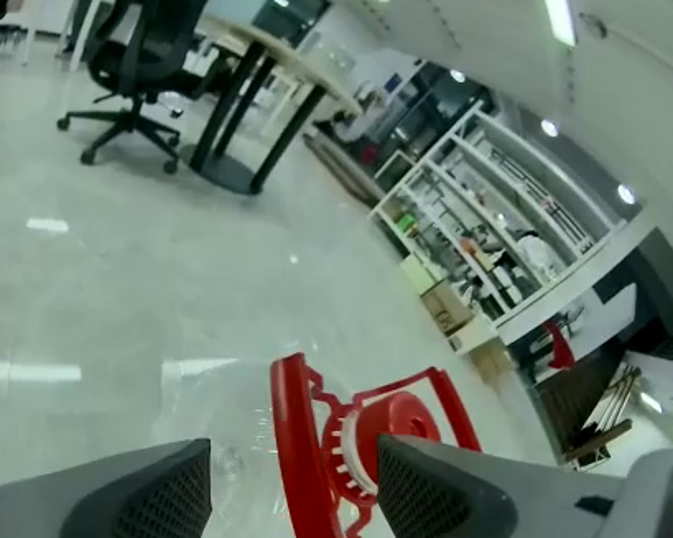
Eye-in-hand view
### Which is nearest the camera out of pixel (116, 150) and pixel (216, 132)?
pixel (116, 150)

### Distance of pixel (78, 315) from the lens?
about 0.396 metres

### Pick the farther one: pixel (392, 236) or pixel (252, 171).
pixel (392, 236)

### Who is nearer to the camera, pixel (167, 181) or pixel (259, 135)?
pixel (167, 181)

### What is the distance between pixel (252, 171) and pixel (78, 315), measured point to point?
about 1.597 metres

